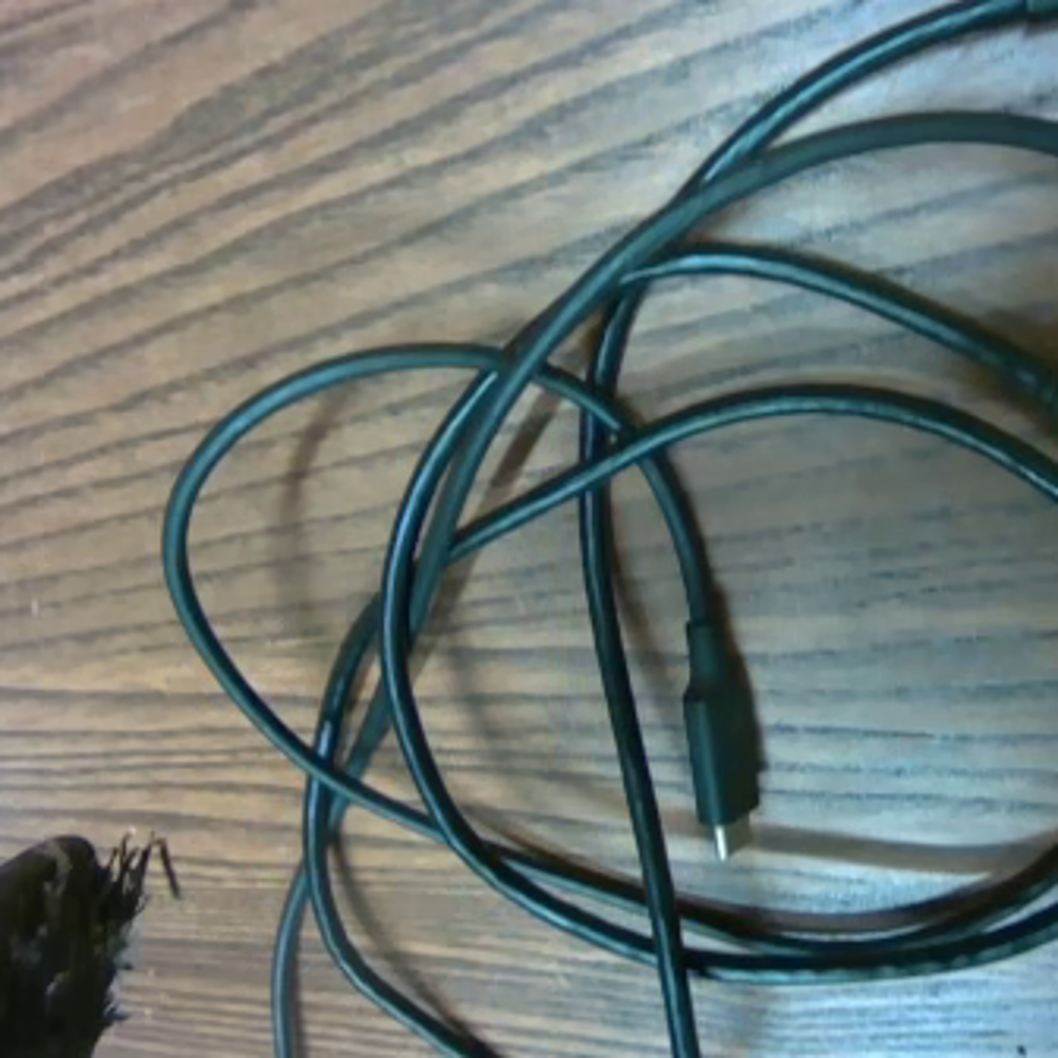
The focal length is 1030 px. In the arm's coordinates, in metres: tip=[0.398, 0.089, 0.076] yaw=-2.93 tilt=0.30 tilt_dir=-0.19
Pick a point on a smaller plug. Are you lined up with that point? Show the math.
Smaller plug: at (722, 728)
Spot straight below the gripper: (776, 588)
Offset right in the picture ≈ -0.007 m
Offset up in the picture ≈ -0.024 m
Picture right, in the arm's axes = (cos(yaw), sin(yaw)) = (cos(-2.93), sin(-2.93)) = (-0.978, -0.210)
Picture up, in the arm's axes = (-sin(yaw), cos(yaw)) = (0.210, -0.978)
Move = offset right × picture right + offset up × picture up = -0.007 × (-0.978, -0.210) + (-0.024) × (0.210, -0.978) = (0.002, 0.025) m
Target = tip + move = (0.398, 0.089) + (0.002, 0.025) = (0.400, 0.114) m
Length of the move = √(0.002² + 0.025²) = 0.025 m
Lined up (within 0.02 m)? 0.025 ≥ 0.02, so no
